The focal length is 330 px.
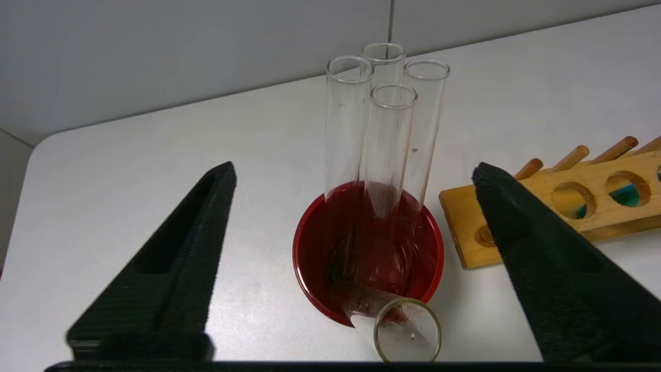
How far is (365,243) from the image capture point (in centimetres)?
20.3

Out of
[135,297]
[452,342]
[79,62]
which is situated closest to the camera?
[135,297]

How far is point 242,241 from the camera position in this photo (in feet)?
0.95

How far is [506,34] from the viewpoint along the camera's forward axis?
348mm

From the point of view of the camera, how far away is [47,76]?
30.0 cm

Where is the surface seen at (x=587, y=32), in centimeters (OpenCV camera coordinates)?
(26.6, -15.4, 33.7)

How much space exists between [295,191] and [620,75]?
326 mm

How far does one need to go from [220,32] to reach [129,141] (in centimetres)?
15.5

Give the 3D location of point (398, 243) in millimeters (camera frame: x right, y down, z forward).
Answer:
(45, 38, 210)

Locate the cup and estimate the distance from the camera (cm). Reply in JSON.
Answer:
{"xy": [310, 268], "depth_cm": 20.0}

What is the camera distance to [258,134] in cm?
33.1

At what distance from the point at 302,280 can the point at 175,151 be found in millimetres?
224

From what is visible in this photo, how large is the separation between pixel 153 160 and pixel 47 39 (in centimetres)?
12.6

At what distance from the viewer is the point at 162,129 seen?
13.67 inches

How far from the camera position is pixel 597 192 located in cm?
18.3

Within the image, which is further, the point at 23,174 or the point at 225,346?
the point at 23,174

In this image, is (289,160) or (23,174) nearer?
(289,160)

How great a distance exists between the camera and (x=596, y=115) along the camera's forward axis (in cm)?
29.9
